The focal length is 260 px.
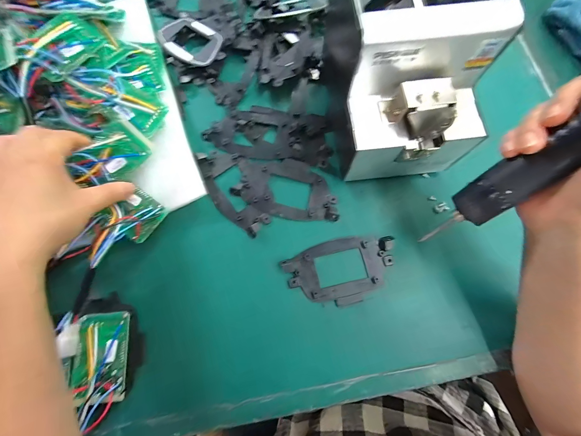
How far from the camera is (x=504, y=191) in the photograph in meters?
0.20

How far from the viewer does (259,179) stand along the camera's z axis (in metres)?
0.32

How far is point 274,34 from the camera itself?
1.188ft

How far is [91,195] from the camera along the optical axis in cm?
24.8

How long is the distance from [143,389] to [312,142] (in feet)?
1.07

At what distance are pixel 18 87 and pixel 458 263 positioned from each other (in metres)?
0.49

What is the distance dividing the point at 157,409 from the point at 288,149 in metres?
0.31

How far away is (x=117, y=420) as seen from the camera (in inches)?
10.06

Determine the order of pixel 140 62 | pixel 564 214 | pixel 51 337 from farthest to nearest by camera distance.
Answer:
pixel 140 62 → pixel 51 337 → pixel 564 214

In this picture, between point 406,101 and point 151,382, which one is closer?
point 406,101

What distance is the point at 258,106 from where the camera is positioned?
0.34 m

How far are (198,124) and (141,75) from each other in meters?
0.09

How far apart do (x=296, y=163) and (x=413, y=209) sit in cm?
15.0

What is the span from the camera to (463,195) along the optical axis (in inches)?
8.69

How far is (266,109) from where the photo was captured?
0.34 m

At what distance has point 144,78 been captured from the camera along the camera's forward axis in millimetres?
327

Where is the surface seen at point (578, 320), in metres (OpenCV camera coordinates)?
(0.224, 0.079, 0.204)

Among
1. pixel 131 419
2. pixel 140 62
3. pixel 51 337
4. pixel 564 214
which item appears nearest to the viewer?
pixel 564 214

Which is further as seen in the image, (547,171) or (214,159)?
(214,159)

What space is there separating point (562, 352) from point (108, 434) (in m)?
0.41

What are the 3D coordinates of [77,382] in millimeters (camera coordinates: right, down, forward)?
(-211, 163, 260)

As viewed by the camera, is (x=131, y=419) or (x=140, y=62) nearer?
(x=131, y=419)

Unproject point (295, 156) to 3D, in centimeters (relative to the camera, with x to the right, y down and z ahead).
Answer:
(0.6, -7.6, 32.4)
